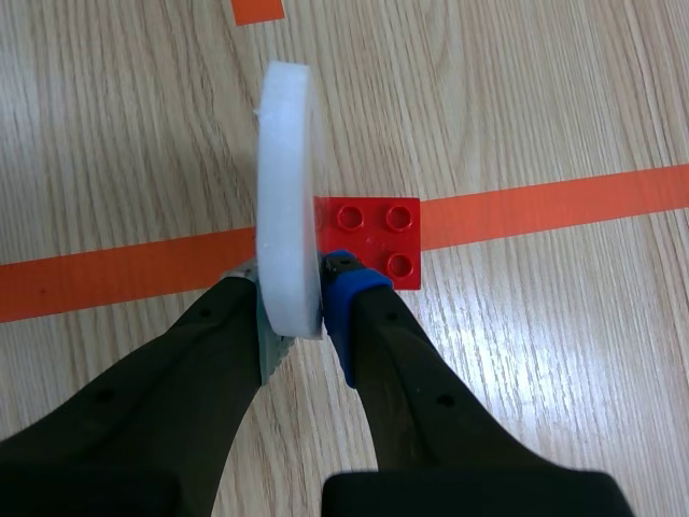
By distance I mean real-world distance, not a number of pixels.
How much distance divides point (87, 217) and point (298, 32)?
10.9 cm

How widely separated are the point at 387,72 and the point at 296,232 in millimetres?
117

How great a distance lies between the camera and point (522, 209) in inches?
7.12

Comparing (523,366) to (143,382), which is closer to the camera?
(143,382)

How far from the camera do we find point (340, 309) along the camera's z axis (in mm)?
106

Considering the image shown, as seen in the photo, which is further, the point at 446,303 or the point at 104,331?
the point at 446,303

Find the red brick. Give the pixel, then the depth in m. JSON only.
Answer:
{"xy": [378, 239], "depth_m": 0.164}

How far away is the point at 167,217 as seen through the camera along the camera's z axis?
0.156 meters

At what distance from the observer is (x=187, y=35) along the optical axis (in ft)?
0.535

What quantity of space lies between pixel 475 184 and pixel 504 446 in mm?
135

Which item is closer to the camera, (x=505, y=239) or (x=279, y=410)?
(x=279, y=410)

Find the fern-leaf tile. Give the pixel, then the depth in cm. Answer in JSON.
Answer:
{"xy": [287, 194], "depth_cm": 8.6}

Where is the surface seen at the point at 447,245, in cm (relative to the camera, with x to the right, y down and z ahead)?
(4.0, -0.5, 17.4)

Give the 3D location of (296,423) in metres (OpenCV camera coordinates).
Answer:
(-0.020, 0.063, 0.158)

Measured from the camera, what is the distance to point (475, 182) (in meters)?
0.178

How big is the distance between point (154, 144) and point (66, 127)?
0.032 metres

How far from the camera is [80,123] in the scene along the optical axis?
0.504ft

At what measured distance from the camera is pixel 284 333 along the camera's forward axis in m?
0.100

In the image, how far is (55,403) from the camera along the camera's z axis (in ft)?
0.474
